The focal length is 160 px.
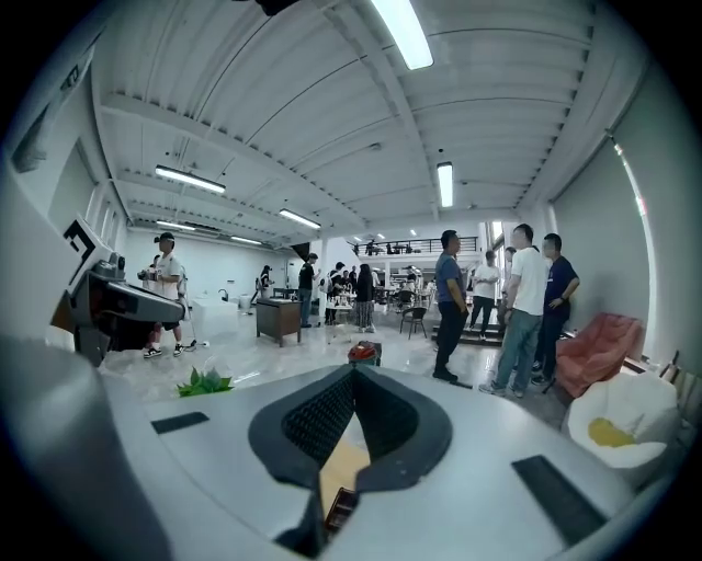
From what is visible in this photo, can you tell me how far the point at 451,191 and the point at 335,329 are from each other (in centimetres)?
362.5

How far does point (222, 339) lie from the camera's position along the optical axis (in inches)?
99.09

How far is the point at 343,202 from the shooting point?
11.259ft

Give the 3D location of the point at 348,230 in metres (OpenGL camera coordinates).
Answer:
(-0.159, 1.554, -4.767)

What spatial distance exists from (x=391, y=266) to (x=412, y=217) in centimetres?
200.8

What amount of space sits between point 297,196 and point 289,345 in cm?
297.9

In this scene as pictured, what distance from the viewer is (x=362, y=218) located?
4311 mm

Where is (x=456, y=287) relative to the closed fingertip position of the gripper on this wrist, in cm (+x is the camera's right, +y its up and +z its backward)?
(107.6, 0.5, -144.7)

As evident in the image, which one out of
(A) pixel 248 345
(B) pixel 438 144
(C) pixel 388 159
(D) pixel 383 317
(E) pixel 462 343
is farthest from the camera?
(D) pixel 383 317

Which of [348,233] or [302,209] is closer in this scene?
[302,209]

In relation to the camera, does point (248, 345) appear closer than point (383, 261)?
Yes

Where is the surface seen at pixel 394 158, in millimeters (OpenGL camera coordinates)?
(584, 1795, -2012)

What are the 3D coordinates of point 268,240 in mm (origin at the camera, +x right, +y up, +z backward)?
(-2997, 1495, -5336)

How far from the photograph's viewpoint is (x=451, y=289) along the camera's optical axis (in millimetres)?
1575

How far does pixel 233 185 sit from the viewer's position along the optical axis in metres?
2.520

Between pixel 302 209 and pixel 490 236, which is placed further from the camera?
pixel 490 236

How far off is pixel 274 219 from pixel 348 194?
2.366 metres

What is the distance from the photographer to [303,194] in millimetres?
3120

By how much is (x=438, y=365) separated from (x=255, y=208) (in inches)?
191.95

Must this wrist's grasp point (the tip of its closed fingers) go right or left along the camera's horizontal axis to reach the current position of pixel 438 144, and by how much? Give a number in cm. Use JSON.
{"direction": "right", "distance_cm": 109.3}

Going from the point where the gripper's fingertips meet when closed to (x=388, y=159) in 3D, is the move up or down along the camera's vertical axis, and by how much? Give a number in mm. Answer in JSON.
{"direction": "up", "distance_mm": 1847}

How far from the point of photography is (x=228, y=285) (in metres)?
5.090

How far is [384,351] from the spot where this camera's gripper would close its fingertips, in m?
2.779

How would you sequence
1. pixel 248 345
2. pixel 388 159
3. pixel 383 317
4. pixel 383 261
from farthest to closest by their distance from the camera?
pixel 383 261
pixel 383 317
pixel 248 345
pixel 388 159

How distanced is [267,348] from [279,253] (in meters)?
4.838

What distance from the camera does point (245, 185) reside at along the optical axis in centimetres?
259.4

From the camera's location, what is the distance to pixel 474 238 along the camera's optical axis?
5.003m
